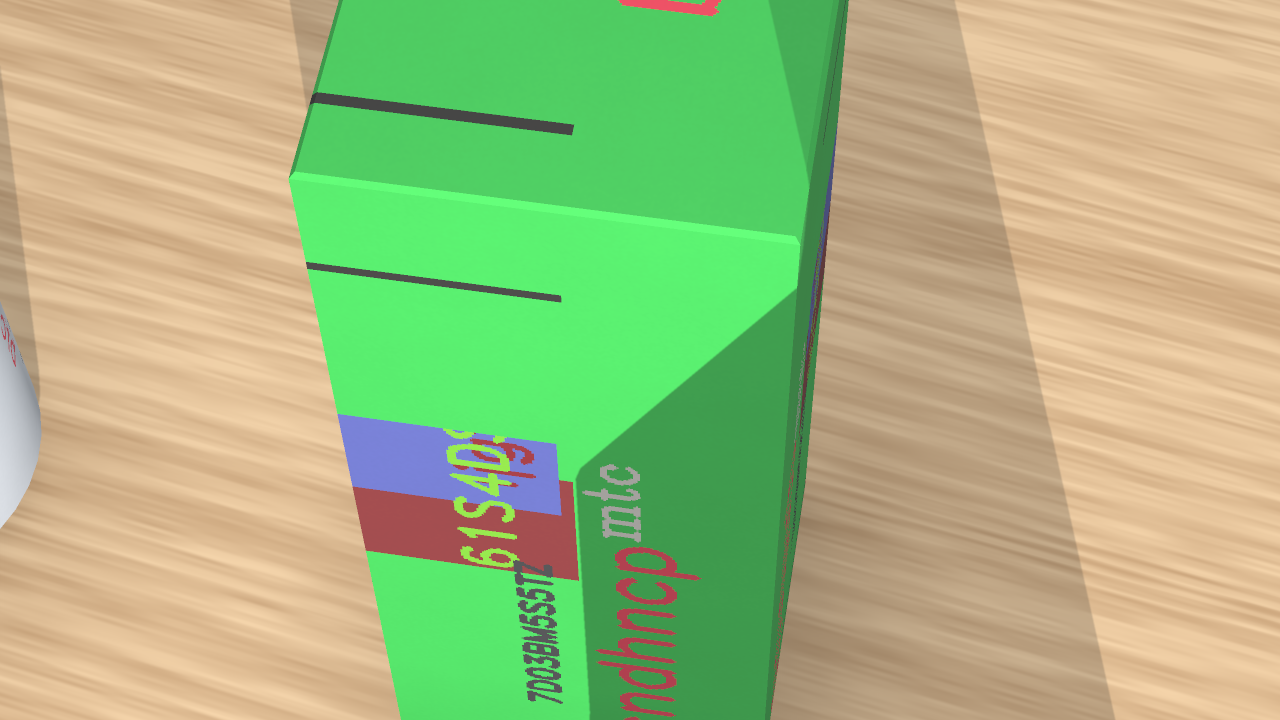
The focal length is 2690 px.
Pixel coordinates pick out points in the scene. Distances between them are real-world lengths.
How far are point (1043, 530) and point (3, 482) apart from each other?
214 millimetres

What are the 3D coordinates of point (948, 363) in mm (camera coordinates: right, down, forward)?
(66, 1, 579)

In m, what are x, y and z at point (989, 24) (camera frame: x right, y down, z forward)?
(0.082, -0.078, 0.627)

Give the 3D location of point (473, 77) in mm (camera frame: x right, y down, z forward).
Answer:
(-23, -40, 377)

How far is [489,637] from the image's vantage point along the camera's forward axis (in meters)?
0.48

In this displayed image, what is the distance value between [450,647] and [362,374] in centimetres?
9.5

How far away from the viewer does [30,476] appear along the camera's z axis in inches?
21.97

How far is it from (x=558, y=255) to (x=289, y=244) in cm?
23.2

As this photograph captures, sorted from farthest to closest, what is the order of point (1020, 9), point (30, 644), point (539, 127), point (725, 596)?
point (1020, 9) > point (30, 644) > point (725, 596) > point (539, 127)

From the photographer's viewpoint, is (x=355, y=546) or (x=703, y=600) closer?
(x=703, y=600)

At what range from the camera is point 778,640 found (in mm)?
517

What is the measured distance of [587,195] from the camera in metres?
0.37

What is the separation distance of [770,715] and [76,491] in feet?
0.51

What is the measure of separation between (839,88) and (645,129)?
75 millimetres

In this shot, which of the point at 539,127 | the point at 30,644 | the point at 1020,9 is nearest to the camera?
the point at 539,127

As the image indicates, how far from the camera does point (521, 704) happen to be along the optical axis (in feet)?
1.67

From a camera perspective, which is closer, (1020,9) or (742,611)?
(742,611)

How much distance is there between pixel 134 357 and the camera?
581mm

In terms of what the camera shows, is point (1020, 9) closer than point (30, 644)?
No

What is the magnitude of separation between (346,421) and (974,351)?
0.642 ft

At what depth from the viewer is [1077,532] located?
1.827 ft

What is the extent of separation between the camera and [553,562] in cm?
45.5

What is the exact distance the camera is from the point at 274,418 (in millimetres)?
573
